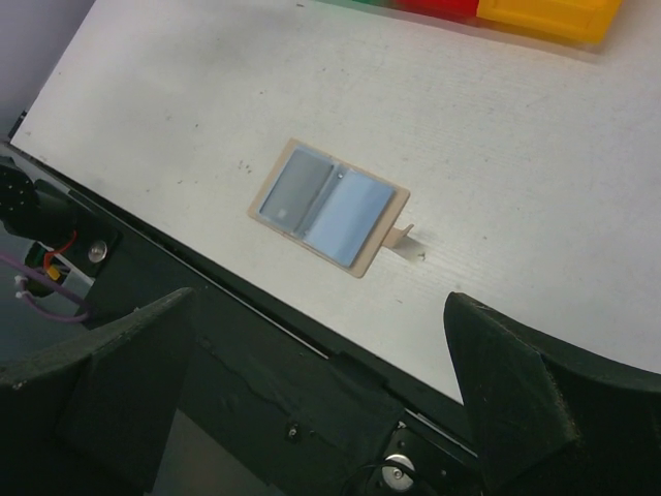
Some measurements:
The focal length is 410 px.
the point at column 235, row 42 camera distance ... 55.0 cm
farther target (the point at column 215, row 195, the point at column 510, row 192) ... The point at column 215, row 195
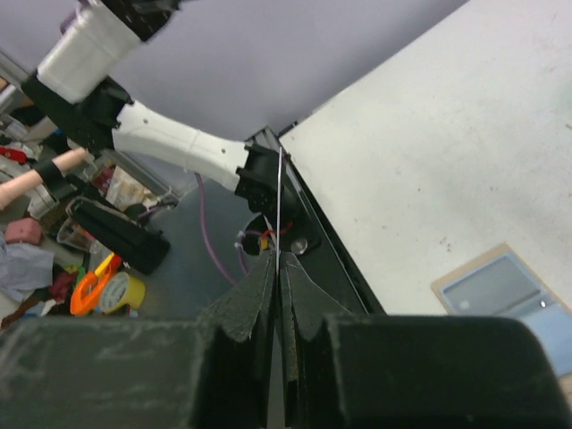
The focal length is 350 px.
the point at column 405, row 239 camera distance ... 50.6 cm
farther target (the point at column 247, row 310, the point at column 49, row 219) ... The point at column 49, row 219
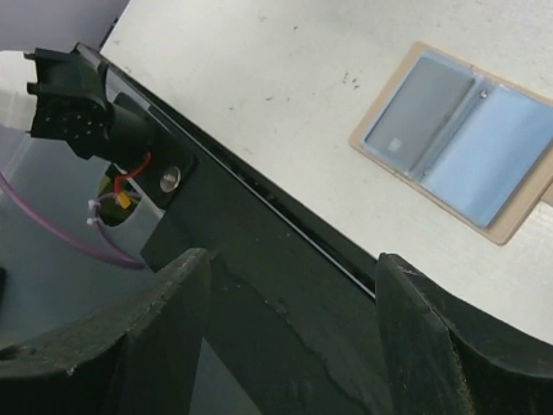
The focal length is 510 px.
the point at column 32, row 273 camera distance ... 69.2 cm
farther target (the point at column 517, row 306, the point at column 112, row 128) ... The point at column 112, row 128
